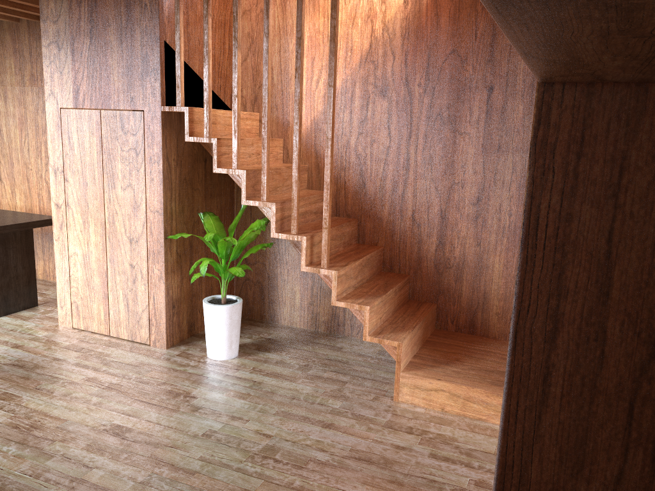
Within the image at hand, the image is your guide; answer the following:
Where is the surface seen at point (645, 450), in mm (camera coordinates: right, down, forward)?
(187, 122, 344)

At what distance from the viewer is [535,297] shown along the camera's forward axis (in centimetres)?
35

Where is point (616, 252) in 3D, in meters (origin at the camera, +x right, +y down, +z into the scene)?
(0.16, 0.00, 0.33)

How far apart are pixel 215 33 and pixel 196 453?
300 centimetres

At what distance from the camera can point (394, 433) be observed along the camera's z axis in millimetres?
2869

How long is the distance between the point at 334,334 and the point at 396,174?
128 cm

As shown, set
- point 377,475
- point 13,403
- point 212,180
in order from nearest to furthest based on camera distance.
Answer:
point 377,475, point 13,403, point 212,180

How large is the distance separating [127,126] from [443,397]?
8.37 ft

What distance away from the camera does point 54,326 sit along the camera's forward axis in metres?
4.15

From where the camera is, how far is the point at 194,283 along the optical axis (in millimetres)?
4024

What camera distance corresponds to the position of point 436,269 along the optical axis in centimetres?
384

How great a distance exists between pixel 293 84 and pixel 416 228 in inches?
53.1

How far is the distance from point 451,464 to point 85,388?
6.73 ft

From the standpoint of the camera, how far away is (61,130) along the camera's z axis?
3.85 m

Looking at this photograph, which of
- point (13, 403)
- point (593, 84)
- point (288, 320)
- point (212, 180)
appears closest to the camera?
point (593, 84)

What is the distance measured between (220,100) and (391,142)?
1.44 m

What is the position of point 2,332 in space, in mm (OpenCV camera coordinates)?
(-2356, 588, 4001)

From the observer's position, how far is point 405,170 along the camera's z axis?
381 centimetres

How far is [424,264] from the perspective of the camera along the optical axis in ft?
12.7

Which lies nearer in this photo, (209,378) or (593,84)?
(593,84)

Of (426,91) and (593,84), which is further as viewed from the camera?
(426,91)

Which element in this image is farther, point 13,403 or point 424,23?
point 424,23

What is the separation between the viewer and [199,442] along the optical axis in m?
2.71
